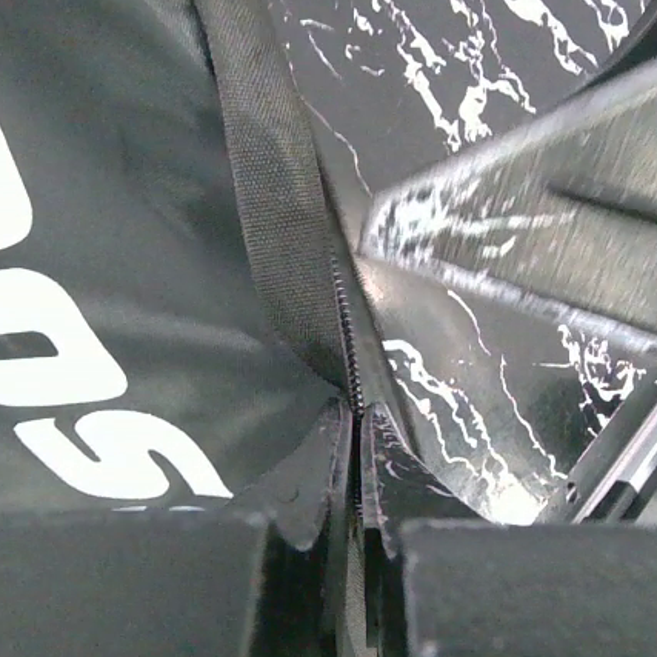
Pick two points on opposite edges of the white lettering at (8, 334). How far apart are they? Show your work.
Real span ≈ 5.3 cm
Edge pixels: (2, 271), (16, 405)
Apparent span = √((16 − 2)² + (405 − 271)²) = 135 px
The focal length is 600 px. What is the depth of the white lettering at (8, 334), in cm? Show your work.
Depth = focal length × real span / apparent span = 600 × 5.3 / 135 = 23.6 cm
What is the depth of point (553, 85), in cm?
36.3
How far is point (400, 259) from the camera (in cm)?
11.3
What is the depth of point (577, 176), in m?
0.106
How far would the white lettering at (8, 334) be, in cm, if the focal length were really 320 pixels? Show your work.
Depth = focal length × real span / apparent span = 320 × 5.3 / 135 = 12.6 cm
